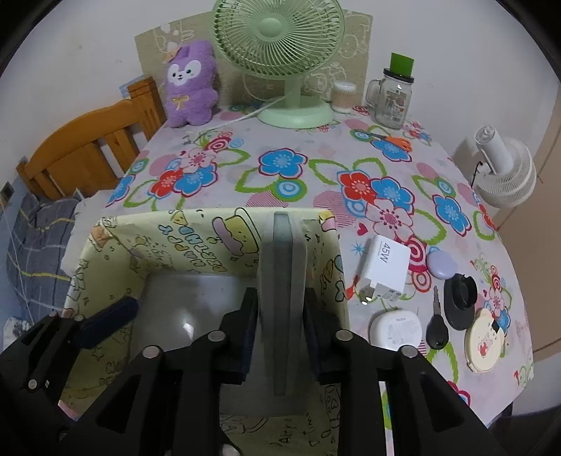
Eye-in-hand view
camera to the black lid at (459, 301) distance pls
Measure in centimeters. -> 17.6 cm or so.
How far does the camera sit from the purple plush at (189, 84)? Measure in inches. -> 13.8 in, roughly.
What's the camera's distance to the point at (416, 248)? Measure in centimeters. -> Roughly 23.0 cm from the viewpoint.
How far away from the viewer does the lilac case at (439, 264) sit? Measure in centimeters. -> That's 20.5 cm.
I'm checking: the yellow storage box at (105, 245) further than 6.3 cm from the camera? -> Yes.
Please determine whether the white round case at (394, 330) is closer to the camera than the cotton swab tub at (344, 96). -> Yes.
